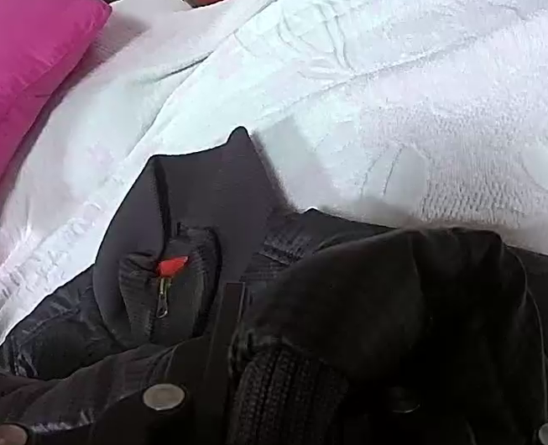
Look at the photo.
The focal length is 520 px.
how far the spot at pixel (291, 213) from the spot at pixel (434, 299)
I need it in m.
0.199 meters
how far the spot at pixel (310, 77) from the spot at pixel (61, 277)
I need it in m.
0.317 meters
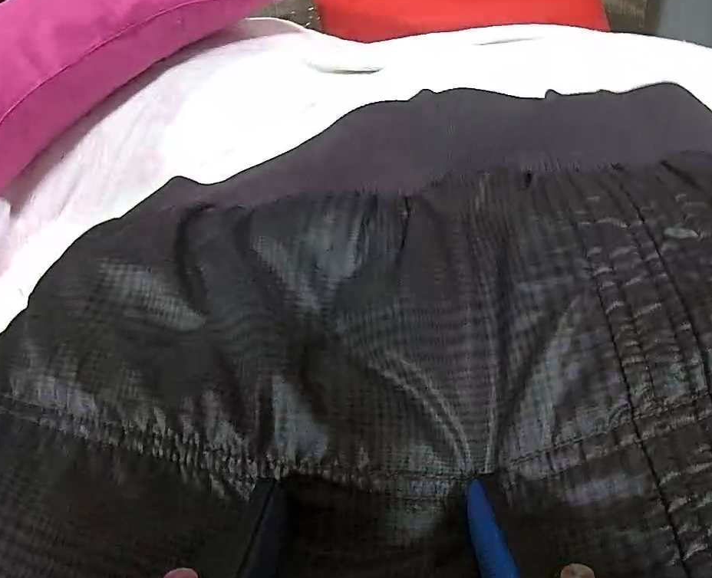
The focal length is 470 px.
how far the spot at pixel (277, 510) from the spot at pixel (666, 531)
I need it in m.
0.091 meters
how far the spot at pixel (543, 186) from the spot at pixel (82, 301)
I need it in m.
0.173 meters
